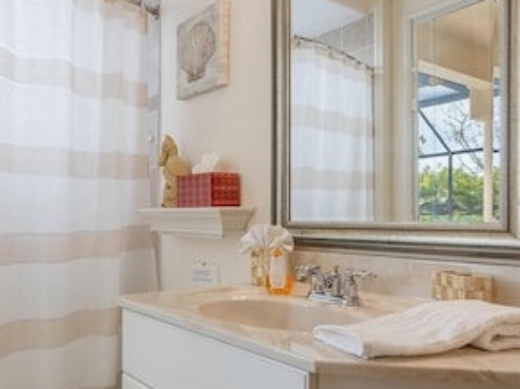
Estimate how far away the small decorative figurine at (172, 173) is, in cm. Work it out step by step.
Opposite edges: (170, 135), (174, 207)
Real size ≈ 26.9 cm
Size in the image = √((174 − 170)² + (207 − 135)²) = 72 px
Focal length ≈ 480 px
Depth = focal length × real size ÷ size in the image = 480 × 26.9 ÷ 72 = 179.3 cm
